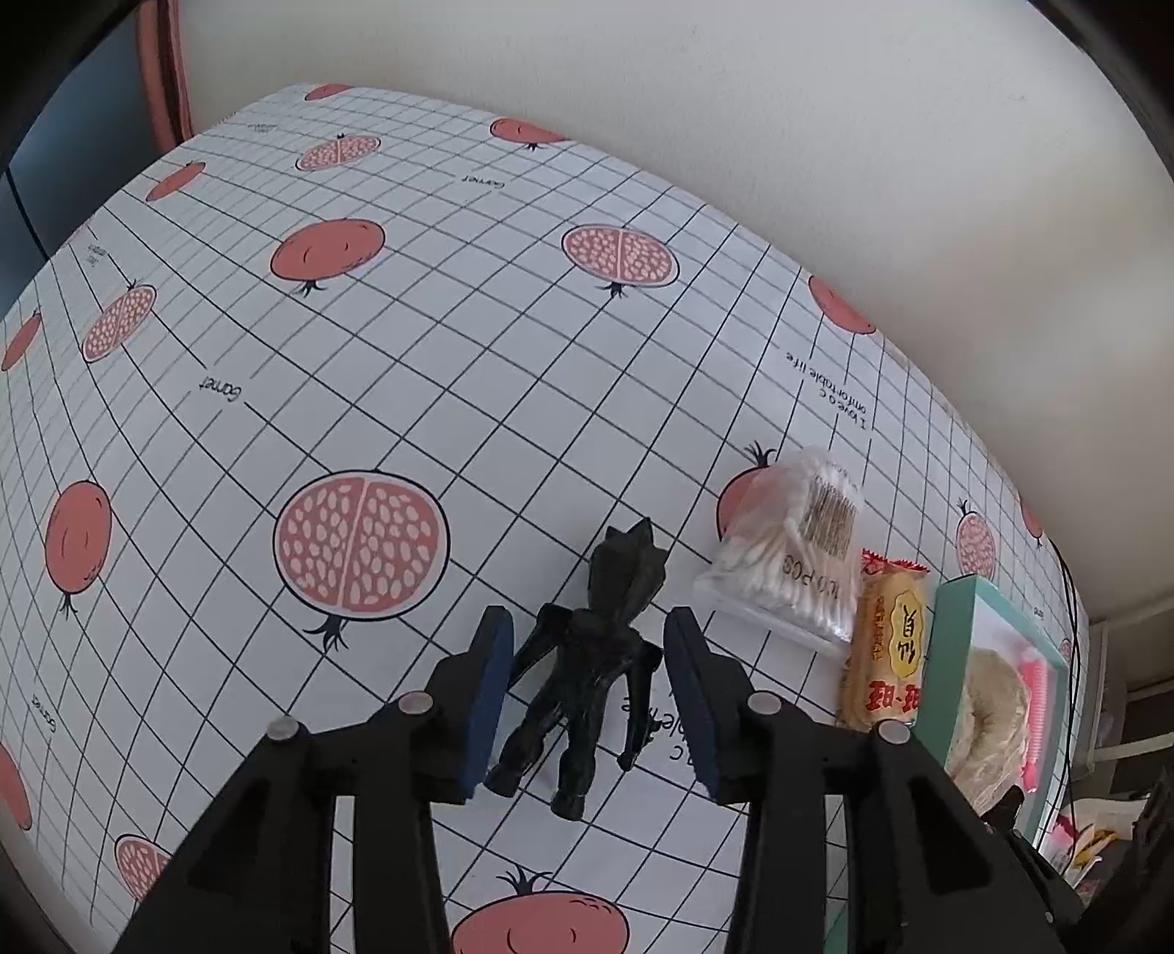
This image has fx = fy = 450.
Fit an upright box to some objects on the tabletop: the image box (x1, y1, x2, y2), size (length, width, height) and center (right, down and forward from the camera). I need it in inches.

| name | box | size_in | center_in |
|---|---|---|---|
| black action figure | [485, 518, 668, 820] | [3.9, 1.9, 1.2] | [0.0, 2.5, 5.5] |

